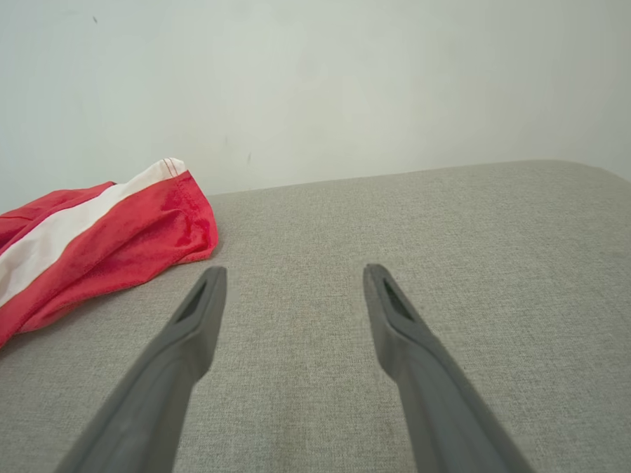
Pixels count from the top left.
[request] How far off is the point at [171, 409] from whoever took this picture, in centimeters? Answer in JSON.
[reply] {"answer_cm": 6.7}
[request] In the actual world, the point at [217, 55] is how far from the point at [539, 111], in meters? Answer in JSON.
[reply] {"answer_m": 0.521}
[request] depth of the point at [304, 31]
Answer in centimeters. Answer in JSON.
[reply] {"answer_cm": 53.9}
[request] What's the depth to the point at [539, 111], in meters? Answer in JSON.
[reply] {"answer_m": 0.572}
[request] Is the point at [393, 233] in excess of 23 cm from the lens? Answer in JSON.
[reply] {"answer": true}
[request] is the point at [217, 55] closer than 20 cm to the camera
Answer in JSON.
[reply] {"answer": false}
